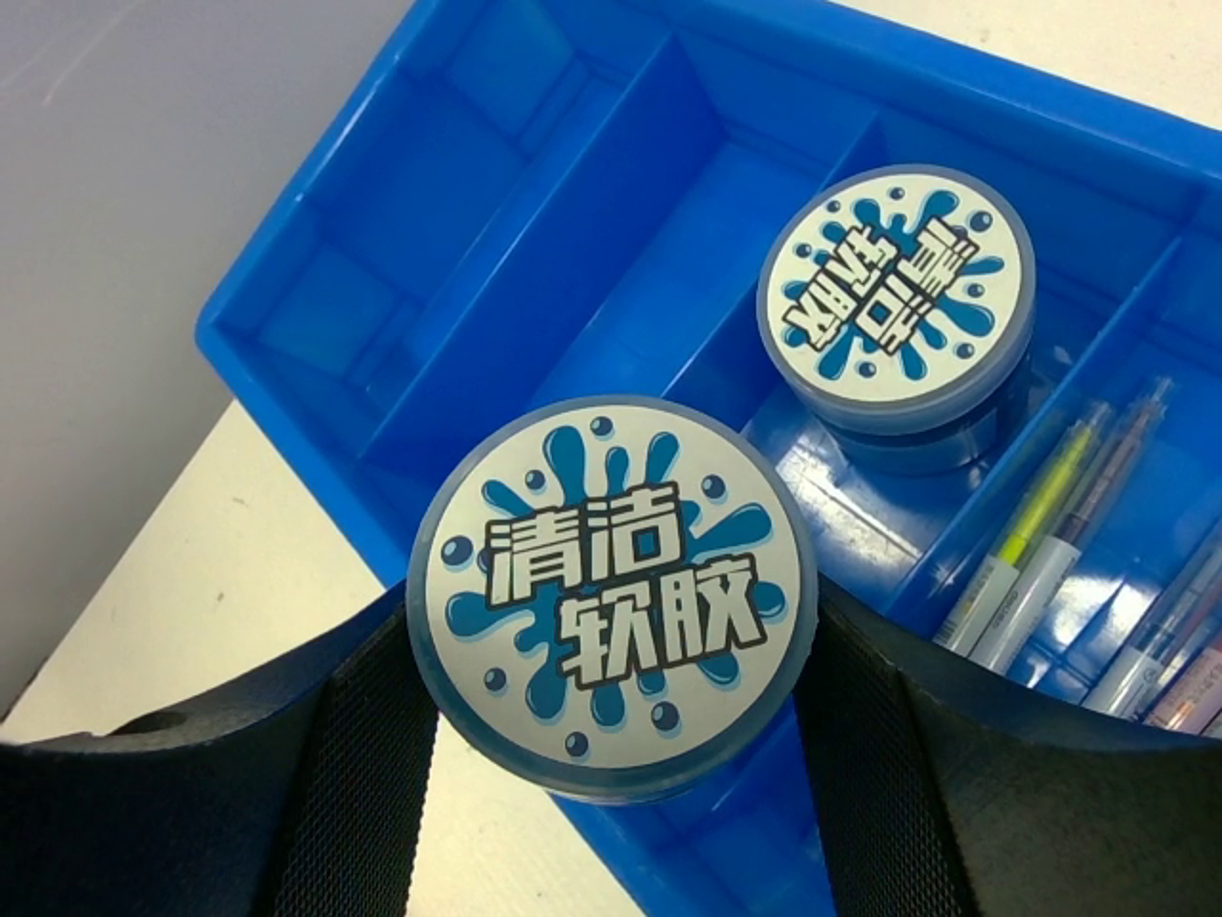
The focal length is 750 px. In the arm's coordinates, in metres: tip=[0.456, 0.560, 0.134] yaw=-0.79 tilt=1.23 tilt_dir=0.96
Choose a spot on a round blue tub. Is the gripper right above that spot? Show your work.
Round blue tub: at (615, 595)
Where the gripper would land: (619, 560)
Gap right in the image: about 0.020 m
Gap up in the image: about -0.013 m
Image right, in the arm's axes = (cos(yaw), sin(yaw)) = (cos(-0.79), sin(-0.79)) = (0.704, -0.710)
Image up, in the arm's axes = (-sin(yaw), cos(yaw)) = (0.710, 0.704)
Move = gap right * image right + gap up * image up = 0.020 * (0.704, -0.710) + (-0.013) * (0.710, 0.704) = (0.005, -0.023) m
Target = tip + move = (0.456, 0.560) + (0.005, -0.023) = (0.461, 0.537) m
Distance to move = sqrt(0.005^2 + (-0.023)^2) = 0.024 m
Lined up (within 0.02 m)? 0.024 >= 0.02, so no
